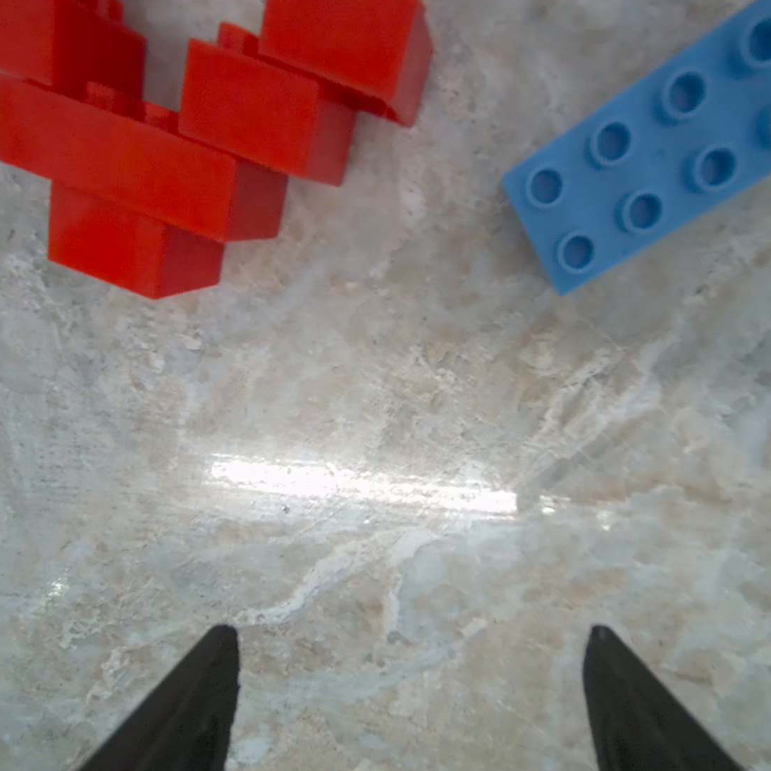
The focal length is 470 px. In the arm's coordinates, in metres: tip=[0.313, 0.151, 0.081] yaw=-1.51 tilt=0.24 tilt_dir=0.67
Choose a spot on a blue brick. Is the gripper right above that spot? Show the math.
Blue brick: pixel (664, 142)
Spot straight below the gripper: (453, 484)
Gap right in the picture ≈ 0.048 m
Gap up in the picture ≈ 0.094 m
Picture right, in the arm's axes = (cos(yaw), sin(yaw)) = (cos(-1.51), sin(-1.51)) = (0.061, -0.998)
Picture up, in the arm's axes = (-sin(yaw), cos(yaw)) = (0.998, 0.061)
Move = gap right * picture right + gap up * picture up = 0.048 * (0.061, -0.998) + 0.094 * (0.998, 0.061) = (0.097, -0.042) m
Goal = tip + move = (0.313, 0.151) + (0.097, -0.042) = (0.410, 0.109) m
Distance to move = sqrt(0.097^2 + (-0.042)^2) = 0.106 m
Lined up (within 0.02 m)? 0.106 >= 0.02, so no
